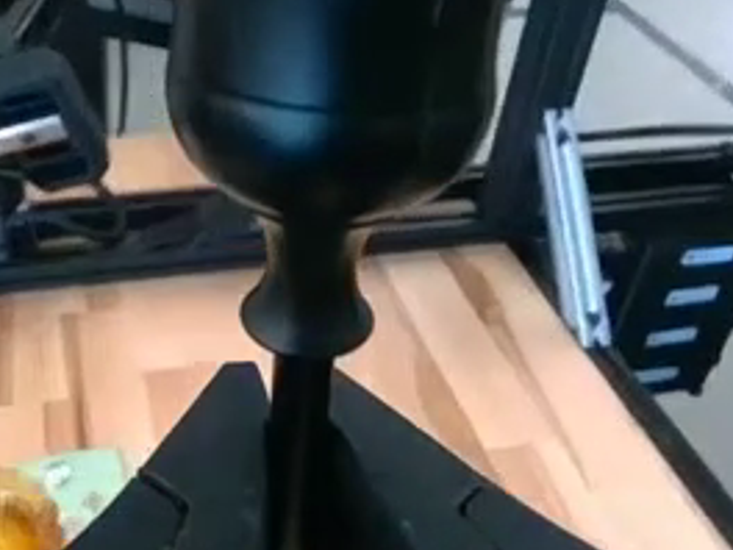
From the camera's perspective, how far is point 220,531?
0.216 ft

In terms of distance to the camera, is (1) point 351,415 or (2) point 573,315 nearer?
(1) point 351,415

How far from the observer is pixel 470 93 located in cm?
7.9

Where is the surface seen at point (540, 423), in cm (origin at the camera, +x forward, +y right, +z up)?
(55.1, 9.7, -8.6)

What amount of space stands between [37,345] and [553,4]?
0.377 metres

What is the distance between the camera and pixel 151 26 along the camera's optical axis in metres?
0.791

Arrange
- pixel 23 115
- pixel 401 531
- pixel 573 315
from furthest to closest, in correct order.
pixel 573 315, pixel 23 115, pixel 401 531

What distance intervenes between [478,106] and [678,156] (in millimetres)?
735

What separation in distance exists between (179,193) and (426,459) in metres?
0.584

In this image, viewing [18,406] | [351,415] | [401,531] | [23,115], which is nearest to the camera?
[401,531]

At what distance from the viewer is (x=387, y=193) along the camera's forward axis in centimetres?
7.9

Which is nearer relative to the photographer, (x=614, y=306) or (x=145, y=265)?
(x=145, y=265)

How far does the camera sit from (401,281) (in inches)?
24.87

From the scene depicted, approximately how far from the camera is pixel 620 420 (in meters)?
0.566

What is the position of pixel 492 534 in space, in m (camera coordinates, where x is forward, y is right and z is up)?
(0.069, 0.009, -0.019)

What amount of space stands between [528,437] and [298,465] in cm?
46.5

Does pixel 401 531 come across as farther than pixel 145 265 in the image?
No

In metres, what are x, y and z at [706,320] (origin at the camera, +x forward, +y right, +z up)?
(0.807, 0.275, -0.037)

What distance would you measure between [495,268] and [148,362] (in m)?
0.260

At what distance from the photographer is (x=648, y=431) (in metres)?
0.562

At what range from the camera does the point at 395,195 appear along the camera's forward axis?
0.080 meters

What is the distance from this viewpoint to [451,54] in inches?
2.97

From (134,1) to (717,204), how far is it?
20.17 inches
